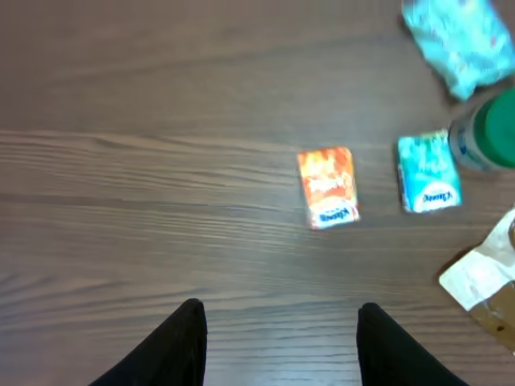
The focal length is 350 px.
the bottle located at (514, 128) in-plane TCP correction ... 17.5 cm right / 0.3 cm up.
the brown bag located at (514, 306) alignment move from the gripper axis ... 21.0 cm right / 16.3 cm down.
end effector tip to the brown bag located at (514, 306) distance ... 32.2 cm.
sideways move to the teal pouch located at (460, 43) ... 16.1 cm right.
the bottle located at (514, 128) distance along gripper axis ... 19.9 cm.
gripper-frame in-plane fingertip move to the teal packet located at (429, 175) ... 13.1 cm right / 5.2 cm down.
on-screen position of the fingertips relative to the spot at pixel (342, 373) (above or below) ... Above.
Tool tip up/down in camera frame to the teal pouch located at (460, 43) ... Up.
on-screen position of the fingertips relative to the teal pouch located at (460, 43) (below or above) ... Below.
